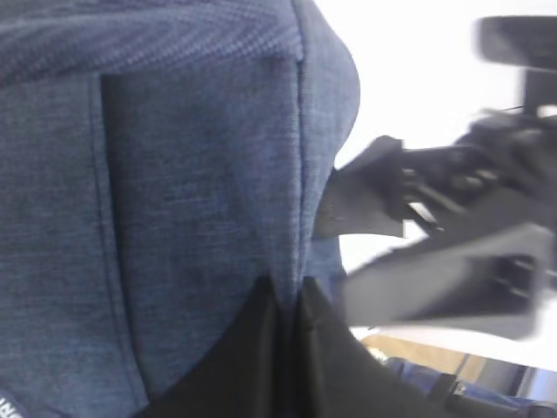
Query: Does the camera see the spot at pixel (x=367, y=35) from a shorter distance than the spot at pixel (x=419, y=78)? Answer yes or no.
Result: Yes.
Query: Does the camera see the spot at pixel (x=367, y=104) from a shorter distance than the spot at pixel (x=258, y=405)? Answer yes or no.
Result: No.
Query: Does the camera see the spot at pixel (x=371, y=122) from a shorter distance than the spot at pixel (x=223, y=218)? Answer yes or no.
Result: No.
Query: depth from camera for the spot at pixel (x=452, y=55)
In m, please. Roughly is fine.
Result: Estimated at 0.75 m.
